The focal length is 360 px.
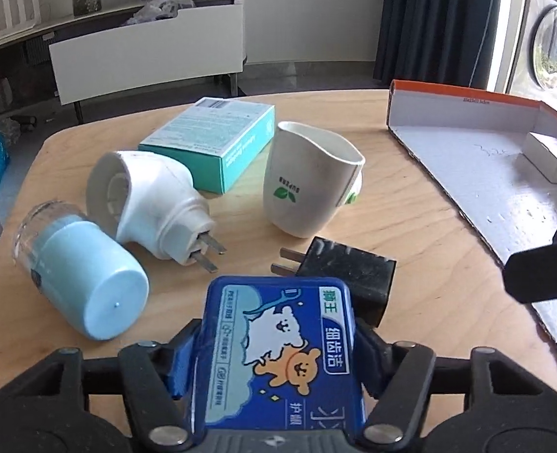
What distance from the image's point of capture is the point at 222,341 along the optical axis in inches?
4.74

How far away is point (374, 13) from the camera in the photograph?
4.930ft

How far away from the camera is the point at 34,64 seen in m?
1.043

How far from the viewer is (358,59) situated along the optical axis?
1666mm

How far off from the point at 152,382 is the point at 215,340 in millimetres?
45

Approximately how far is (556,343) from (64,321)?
26.7 cm

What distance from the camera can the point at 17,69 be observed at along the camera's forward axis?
1.031 metres

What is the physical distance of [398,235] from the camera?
219 mm

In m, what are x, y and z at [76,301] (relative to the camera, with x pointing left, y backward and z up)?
(0.083, -0.131, -0.030)

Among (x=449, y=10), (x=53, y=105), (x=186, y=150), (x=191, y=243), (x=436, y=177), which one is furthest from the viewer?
(x=53, y=105)

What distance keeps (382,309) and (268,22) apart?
5.197 ft

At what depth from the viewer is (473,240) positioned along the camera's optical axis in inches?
8.55

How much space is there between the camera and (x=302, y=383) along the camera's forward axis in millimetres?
109

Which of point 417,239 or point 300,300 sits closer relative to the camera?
point 300,300

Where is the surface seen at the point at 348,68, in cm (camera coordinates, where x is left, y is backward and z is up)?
(-34.3, -166.1, 78.1)

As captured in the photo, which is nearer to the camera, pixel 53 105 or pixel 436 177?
pixel 436 177

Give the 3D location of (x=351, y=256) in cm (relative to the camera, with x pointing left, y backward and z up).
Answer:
(-3.5, -17.3, -1.4)

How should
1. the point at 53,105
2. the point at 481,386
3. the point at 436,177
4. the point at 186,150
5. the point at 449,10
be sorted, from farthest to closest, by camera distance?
the point at 53,105 > the point at 449,10 > the point at 436,177 > the point at 186,150 > the point at 481,386

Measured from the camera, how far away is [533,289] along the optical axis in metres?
0.098

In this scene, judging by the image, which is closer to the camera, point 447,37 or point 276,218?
point 276,218

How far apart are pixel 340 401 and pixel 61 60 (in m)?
1.131

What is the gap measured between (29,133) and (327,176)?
1.478 meters

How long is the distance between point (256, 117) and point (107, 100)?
53.48 inches
